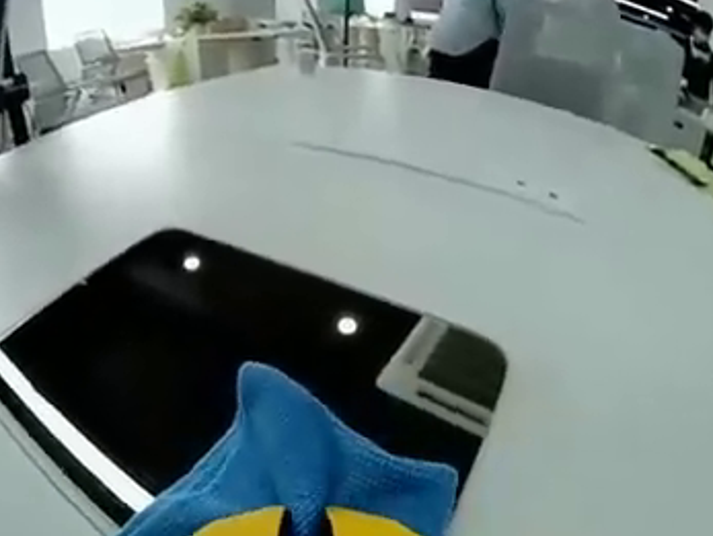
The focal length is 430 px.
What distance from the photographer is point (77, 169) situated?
0.408 metres

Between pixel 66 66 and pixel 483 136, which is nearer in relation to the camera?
pixel 483 136

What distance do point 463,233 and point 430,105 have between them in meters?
0.437

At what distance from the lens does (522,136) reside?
0.575 m

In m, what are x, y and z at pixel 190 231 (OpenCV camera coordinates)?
(-0.115, -0.028, 0.288)

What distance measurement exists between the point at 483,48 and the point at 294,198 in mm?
2438

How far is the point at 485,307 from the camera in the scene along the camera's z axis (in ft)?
0.783

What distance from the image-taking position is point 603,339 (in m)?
0.222

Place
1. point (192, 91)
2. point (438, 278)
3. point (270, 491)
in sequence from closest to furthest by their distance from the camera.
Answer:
point (270, 491)
point (438, 278)
point (192, 91)

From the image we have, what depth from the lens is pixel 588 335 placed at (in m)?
0.224

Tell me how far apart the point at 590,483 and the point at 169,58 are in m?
4.754

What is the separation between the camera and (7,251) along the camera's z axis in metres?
0.261

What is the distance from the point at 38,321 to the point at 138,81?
4.904 meters

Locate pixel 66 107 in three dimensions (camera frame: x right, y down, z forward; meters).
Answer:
(-1.987, -1.229, 2.441)

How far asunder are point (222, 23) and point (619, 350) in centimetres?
475.8

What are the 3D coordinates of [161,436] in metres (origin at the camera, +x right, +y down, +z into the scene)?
(-0.074, 0.065, 0.146)

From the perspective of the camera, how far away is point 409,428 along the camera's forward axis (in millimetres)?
162

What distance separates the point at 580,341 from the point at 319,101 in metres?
0.552

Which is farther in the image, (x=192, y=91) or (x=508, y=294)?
(x=192, y=91)

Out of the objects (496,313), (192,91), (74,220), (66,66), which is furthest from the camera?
(66,66)

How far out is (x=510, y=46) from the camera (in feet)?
3.081

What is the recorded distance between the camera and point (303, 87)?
2.479ft
